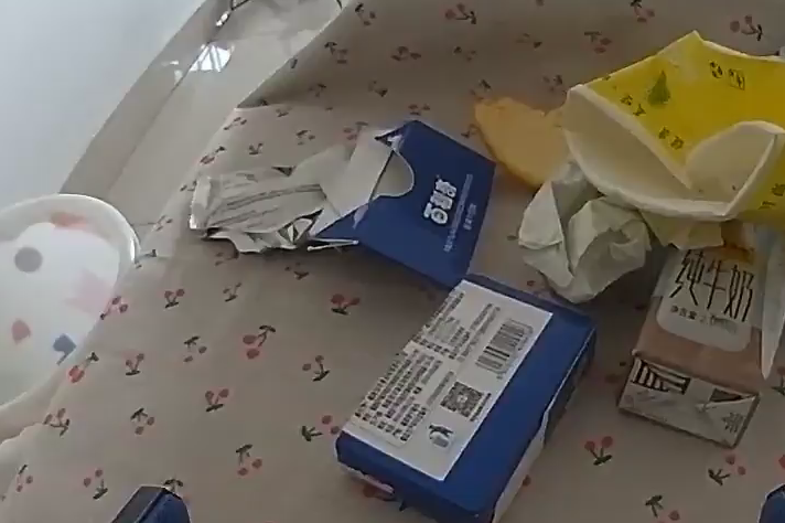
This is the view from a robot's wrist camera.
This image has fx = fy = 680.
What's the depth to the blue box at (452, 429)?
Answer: approx. 22.0cm
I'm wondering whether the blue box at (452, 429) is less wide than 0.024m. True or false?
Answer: false
